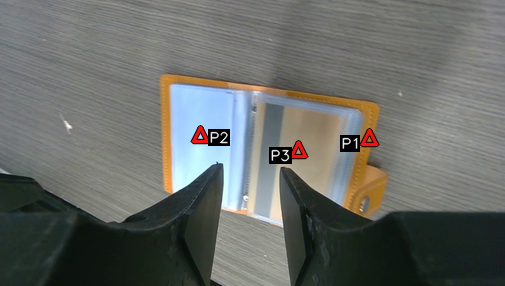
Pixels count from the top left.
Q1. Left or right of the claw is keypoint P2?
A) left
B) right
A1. A

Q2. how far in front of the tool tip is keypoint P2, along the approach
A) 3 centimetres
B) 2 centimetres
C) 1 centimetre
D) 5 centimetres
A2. D

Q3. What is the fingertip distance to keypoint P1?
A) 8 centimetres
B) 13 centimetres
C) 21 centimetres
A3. A

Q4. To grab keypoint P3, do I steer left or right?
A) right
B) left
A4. A

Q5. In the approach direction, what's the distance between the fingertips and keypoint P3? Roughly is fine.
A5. 3 centimetres

